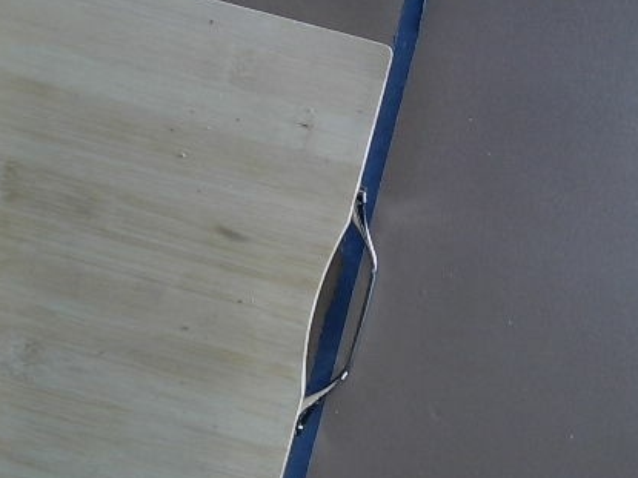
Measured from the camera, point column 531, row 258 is 334 mm away.
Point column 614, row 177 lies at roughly 330 mm from the camera.
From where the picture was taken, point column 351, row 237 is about 334 mm away.
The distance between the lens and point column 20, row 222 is 326 mm.
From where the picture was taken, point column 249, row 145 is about 320 mm away.
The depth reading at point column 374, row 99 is 318 mm.
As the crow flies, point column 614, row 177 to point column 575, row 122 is 32 mm.
